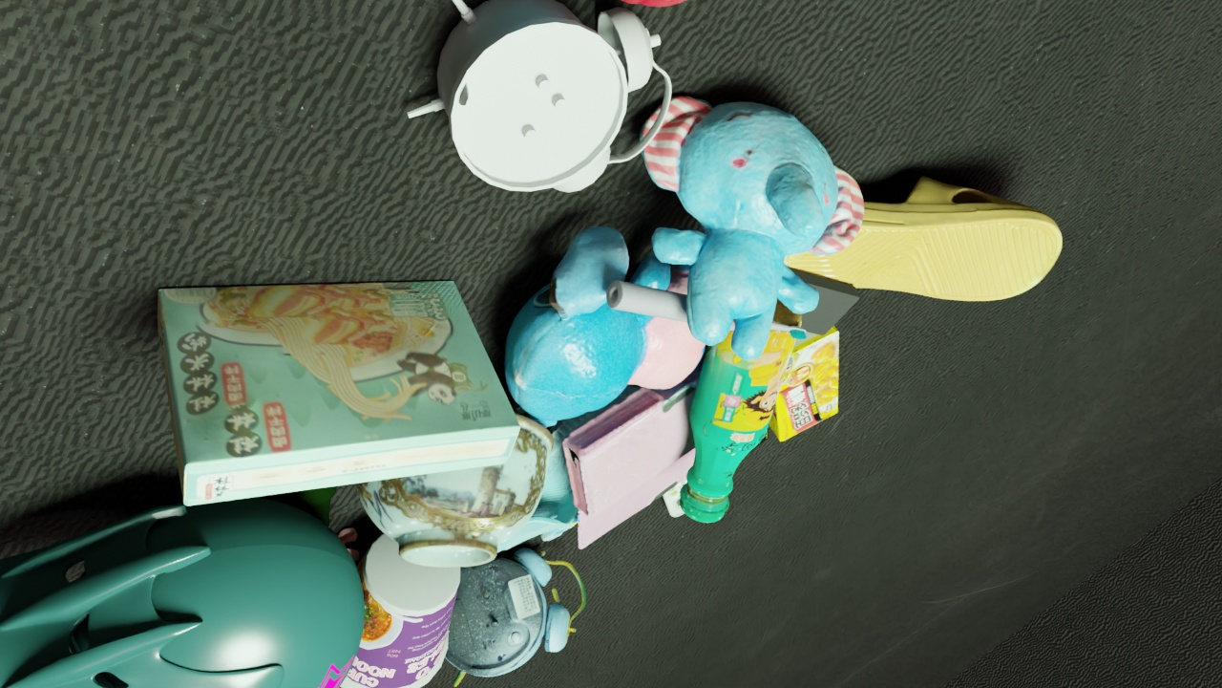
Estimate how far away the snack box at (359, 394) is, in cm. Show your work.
Endpoints: (169, 405), (492, 364)
Physical span ≈ 20.5 cm
Span in pixels = √((492 - 169)² + (405 - 364)²) = 326 px
Focal length ≈ 880 px
Depth = focal length × physical span / span in pixels = 880 × 20.5 / 326 = 55.3 cm
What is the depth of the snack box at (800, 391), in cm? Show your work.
Endpoints: (832, 328), (805, 431)
Physical span ≈ 11.1 cm
Span in pixels = √((832 - 805)² + (431 - 328)²) = 106 px
Depth = focal length × physical span / span in pixels = 880 × 11.1 / 106 = 92.2 cm
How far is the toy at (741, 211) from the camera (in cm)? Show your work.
Endpoints: (749, 101), (749, 359)
Physical span ≈ 17.6 cm
Span in pixels = 359 - 101 = 258 px
Depth = focal length × physical span / span in pixels = 880 × 17.6 / 258 = 60.0 cm
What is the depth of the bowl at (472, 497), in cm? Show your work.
Endpoints: (372, 521), (553, 440)
Physical span ≈ 15.5 cm
Span in pixels = √((553 - 372)² + (521 - 440)²) = 198 px
Depth = focal length × physical span / span in pixels = 880 × 15.5 / 198 = 68.9 cm
